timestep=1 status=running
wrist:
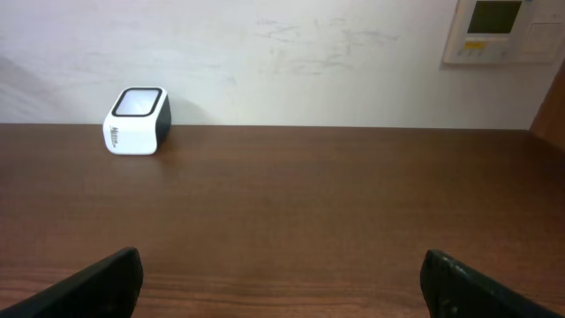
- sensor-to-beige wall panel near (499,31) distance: 540 mm
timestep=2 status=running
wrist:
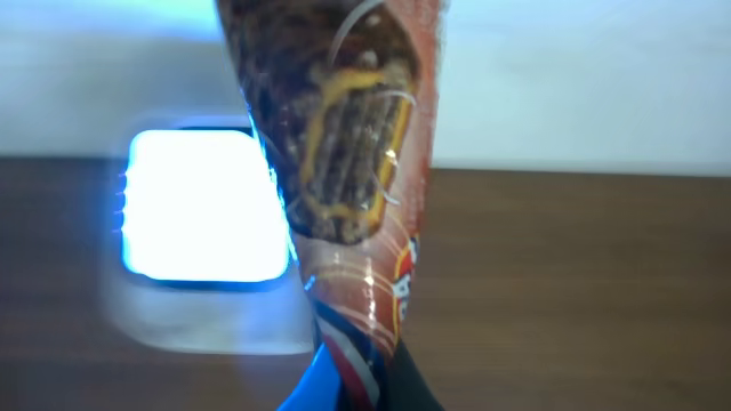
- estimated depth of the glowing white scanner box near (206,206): 188 mm
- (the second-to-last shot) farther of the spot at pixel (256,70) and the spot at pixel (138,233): the spot at pixel (256,70)
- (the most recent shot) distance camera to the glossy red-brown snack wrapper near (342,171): 77 mm
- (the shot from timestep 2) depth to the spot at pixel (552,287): 249 mm
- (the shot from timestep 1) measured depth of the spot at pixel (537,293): 279 mm
